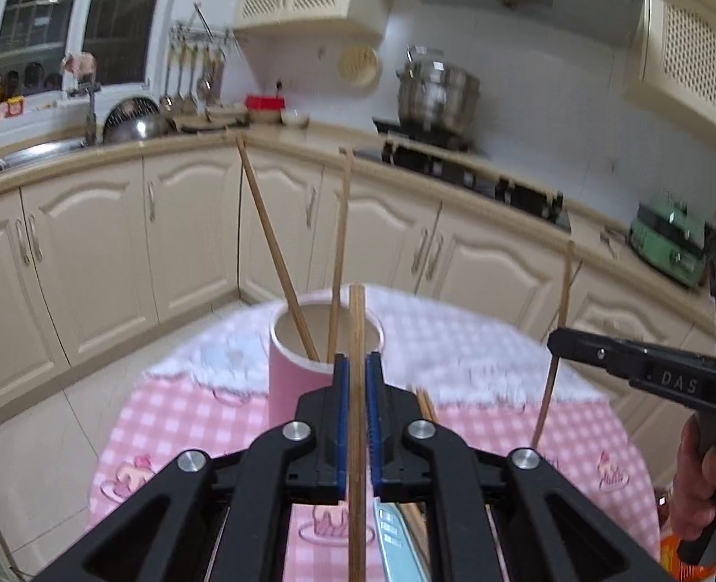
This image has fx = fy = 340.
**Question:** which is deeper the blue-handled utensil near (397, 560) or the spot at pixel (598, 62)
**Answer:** The spot at pixel (598, 62)

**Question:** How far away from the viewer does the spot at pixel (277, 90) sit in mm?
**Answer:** 1647 mm

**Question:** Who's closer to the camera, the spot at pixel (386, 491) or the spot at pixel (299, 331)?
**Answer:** The spot at pixel (386, 491)

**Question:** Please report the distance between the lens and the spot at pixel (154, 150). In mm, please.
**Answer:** 872 mm

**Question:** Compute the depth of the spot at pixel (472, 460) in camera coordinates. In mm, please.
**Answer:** 69 mm

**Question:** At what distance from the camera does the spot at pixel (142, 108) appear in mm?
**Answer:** 982 mm

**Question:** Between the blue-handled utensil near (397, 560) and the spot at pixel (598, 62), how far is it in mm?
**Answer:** 1544 mm

